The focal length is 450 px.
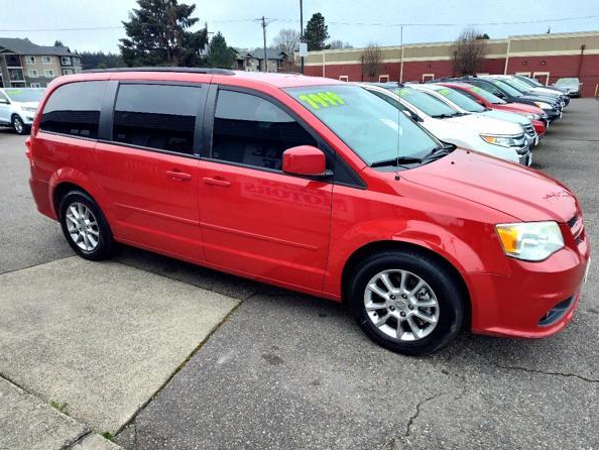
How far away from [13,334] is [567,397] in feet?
12.3

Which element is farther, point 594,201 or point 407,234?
point 594,201

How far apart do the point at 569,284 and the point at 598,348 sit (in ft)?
2.45

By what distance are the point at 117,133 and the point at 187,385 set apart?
95.3 inches

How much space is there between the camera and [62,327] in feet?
11.3

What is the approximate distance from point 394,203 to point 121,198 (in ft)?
8.41

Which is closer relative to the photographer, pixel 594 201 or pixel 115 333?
pixel 115 333

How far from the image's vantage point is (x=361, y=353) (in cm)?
309

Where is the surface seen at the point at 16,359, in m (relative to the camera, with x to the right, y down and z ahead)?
(-1.89, 0.90, 3.05)

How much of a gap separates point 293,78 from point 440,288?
7.07ft

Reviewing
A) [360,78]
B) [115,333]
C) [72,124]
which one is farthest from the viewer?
[360,78]

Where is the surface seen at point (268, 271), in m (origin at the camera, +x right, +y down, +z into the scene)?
(-0.24, 0.36, 3.50)

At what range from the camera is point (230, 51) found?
5750cm

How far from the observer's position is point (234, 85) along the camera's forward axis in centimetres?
350

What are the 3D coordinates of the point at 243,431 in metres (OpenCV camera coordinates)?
(-0.30, 1.10, 2.43)

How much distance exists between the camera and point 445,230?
2750mm

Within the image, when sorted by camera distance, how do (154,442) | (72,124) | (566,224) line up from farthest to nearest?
(72,124) → (566,224) → (154,442)

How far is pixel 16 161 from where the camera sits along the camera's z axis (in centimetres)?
1078

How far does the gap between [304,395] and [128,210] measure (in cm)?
243

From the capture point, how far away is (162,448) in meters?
2.33

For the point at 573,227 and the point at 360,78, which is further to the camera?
the point at 360,78

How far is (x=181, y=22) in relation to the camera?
4920cm

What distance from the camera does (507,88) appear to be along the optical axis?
626 inches
